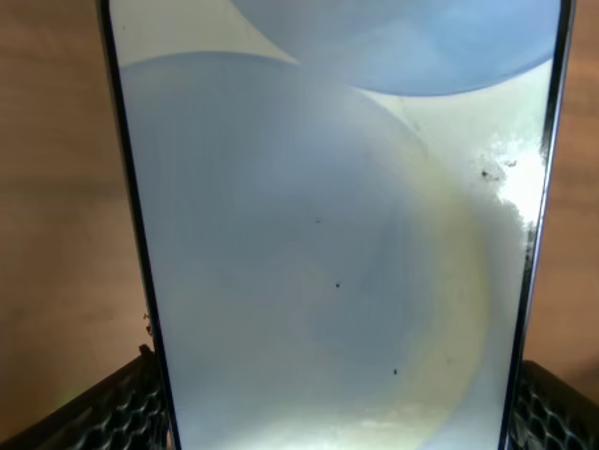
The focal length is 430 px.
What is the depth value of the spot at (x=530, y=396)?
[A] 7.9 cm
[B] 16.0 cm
[A] 7.9 cm
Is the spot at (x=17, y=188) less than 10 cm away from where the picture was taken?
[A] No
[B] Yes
[A] No
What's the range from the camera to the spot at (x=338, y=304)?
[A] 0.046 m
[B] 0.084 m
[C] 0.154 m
[B] 0.084 m
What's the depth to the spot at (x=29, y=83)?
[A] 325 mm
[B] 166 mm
[B] 166 mm
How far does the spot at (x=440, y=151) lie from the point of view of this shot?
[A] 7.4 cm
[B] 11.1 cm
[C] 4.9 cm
[A] 7.4 cm
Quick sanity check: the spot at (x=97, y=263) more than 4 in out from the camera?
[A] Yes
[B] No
[A] Yes
